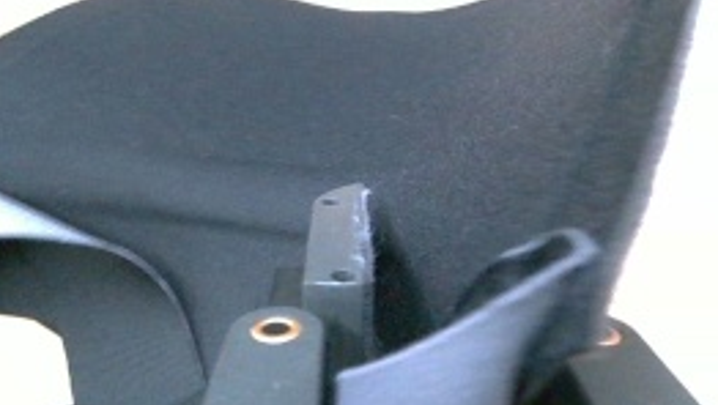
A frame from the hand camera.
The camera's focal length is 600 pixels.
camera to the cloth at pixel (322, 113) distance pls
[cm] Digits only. 17.8
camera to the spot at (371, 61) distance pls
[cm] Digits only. 18.3
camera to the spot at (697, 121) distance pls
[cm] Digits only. 15.0
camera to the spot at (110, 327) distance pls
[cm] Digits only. 15.4
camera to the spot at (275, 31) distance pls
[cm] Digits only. 20.2
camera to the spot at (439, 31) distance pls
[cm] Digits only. 18.0
